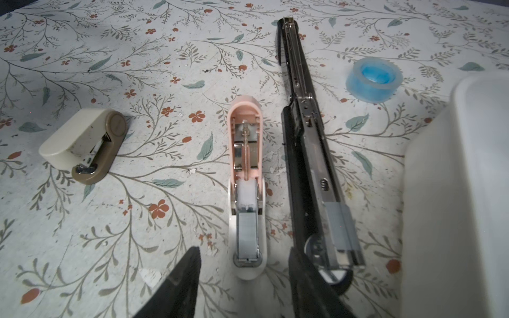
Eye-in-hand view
Suppose wrapping paper unrolled sideways across the frame reached the beige stapler at (80, 149) first and the small pink stapler at (246, 186) second. Which edge, right or left, did it start at?
Answer: Left.
Is the list [the small pink stapler at (246, 186), the beige stapler at (80, 149)] already sorted by image x from largest to smallest, with x growing rightward?
Answer: Yes.
